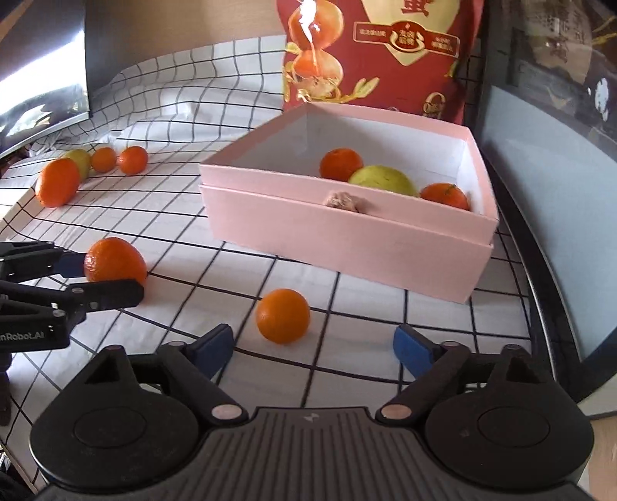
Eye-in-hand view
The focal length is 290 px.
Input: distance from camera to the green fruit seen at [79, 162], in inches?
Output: 13.1 inches
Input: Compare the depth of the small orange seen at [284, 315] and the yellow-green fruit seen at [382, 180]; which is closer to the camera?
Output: the small orange
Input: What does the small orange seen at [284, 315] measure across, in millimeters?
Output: 29 millimeters
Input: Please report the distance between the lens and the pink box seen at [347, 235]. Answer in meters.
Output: 0.175 meters
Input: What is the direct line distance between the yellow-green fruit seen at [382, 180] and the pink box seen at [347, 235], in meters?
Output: 0.046 meters
